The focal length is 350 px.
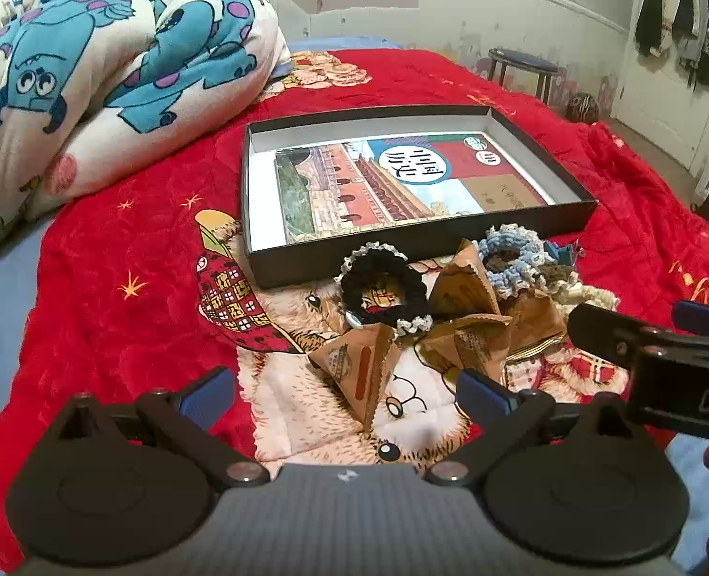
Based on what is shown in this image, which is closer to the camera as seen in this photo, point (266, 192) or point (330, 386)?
point (330, 386)

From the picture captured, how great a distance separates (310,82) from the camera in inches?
21.71

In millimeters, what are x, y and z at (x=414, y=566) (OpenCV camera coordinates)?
(9, 40, 38)

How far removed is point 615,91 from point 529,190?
2.92m

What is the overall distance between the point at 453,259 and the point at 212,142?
0.36 m

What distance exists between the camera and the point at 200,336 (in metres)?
0.22

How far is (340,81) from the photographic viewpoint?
1.799 feet

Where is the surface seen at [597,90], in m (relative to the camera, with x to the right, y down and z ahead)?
(1.819, -1.467, 1.839)

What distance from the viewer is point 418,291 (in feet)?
0.78

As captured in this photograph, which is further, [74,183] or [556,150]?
[556,150]

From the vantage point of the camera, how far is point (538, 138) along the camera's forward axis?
394mm

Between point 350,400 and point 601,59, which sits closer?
point 350,400

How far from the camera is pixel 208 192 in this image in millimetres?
334

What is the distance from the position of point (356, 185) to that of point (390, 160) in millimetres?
61

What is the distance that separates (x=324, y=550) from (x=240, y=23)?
537 millimetres

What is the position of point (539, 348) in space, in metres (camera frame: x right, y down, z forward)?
(0.128, 0.042, 0.217)

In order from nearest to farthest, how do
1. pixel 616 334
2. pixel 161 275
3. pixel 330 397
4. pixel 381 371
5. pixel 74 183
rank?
pixel 616 334 < pixel 381 371 < pixel 330 397 < pixel 161 275 < pixel 74 183

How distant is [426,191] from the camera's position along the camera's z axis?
0.33m

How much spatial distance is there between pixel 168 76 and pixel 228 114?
109mm

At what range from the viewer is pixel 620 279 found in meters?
0.25

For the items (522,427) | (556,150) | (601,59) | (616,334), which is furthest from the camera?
(601,59)

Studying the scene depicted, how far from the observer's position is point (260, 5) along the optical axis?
39.9cm

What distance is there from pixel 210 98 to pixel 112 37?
172mm
